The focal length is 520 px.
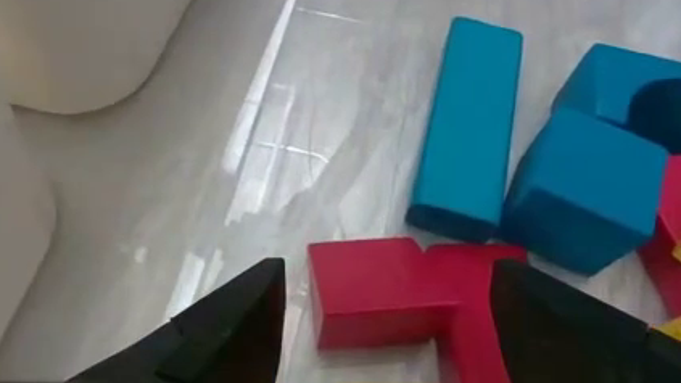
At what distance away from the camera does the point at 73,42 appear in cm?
12.8

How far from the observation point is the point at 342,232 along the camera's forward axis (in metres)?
0.153

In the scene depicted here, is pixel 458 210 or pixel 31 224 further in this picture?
pixel 458 210

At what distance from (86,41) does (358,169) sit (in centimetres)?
8.4

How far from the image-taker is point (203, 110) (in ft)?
0.555

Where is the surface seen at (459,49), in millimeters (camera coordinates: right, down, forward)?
(39, -47, 172)

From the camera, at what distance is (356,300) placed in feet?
0.420

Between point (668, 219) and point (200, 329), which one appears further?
point (668, 219)

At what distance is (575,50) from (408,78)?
0.068m

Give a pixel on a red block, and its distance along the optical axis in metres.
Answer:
[372,290], 0.129 metres

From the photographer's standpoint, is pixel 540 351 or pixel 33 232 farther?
pixel 33 232

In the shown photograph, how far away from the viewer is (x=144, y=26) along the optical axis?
148 millimetres

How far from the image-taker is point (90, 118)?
0.533 ft

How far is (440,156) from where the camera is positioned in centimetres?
15.0

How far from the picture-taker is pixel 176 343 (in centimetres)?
6.9

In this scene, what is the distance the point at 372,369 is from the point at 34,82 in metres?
0.119

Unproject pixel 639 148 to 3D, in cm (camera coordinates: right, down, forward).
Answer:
(7.9, -1.1, 14.0)
